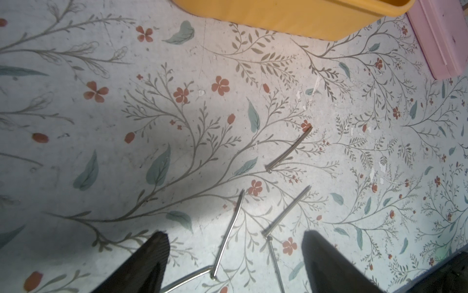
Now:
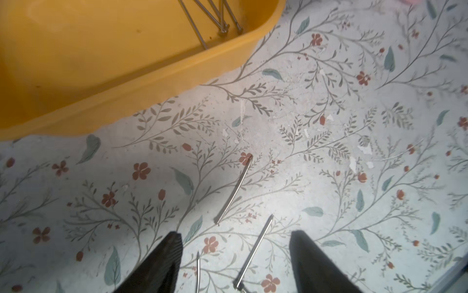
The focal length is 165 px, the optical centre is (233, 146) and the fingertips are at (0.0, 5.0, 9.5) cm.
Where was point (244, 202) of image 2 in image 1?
[293, 164]
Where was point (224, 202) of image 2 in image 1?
[279, 155]
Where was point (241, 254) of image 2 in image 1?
[276, 209]
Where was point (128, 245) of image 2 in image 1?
[183, 151]
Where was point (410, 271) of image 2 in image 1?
[381, 277]
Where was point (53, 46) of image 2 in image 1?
out of view
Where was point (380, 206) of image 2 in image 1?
[378, 216]
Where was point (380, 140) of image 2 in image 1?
[392, 165]
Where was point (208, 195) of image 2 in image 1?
[268, 142]
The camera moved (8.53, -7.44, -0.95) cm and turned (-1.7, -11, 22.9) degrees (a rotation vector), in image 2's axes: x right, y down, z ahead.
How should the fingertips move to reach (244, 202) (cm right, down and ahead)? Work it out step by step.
In image 1: (293, 164)
Lens distortion: small
Corrected for the turn = (293, 164) rotated by (1.7, 11, -22.9) degrees = (333, 127)
Shift in x = 333 - 244 = 89 px
Pixels from centre = 333 - 233 = 100 px
Depth = (focal length × move right - pixels from centre × move ahead) / shift = (165 × 8.53 - 100 × (-0.95)) / 89 = (1407.45 - (-95)) / 89 = 1502.45 / 89 = 16.9 cm
Right of the camera ≈ 1.1 cm
Down from the camera ≈ 5.4 cm
From the fingertips = (right, down, depth) - fingertips = (1.1, 5.4, 16.9) - (0.0, 5.0, 9.5) = (1.1, 0.4, 7.4) cm
Would closing now pinch that exact spot? no
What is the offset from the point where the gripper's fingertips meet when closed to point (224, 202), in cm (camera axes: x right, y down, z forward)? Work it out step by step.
In image 1: (279, 155)
Lens distortion: small
Corrected for the turn = (279, 155) rotated by (1.7, 11, -22.9) degrees = (314, 124)
Shift in x = 314 - 224 = 90 px
Pixels from centre = 314 - 233 = 81 px
Depth = (focal length × move right - pixels from centre × move ahead) / shift = (165 × 8.53 - 81 × (-0.95)) / 90 = (1407.45 - (-76.95)) / 90 = 1484.4 / 90 = 16.5 cm
Right of the camera ≈ -0.9 cm
Down from the camera ≈ 5.2 cm
From the fingertips = (right, down, depth) - fingertips = (-0.9, 5.2, 16.5) - (0.0, 5.0, 9.5) = (-0.9, 0.2, 7.0) cm
Would closing now pinch that exact spot? no
